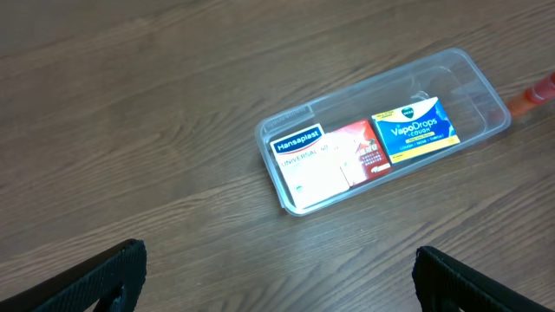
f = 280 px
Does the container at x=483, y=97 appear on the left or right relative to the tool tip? Right.
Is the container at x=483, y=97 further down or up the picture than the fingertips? Up.
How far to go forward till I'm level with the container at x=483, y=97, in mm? 310 millimetres.
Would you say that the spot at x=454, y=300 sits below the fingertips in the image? Yes.
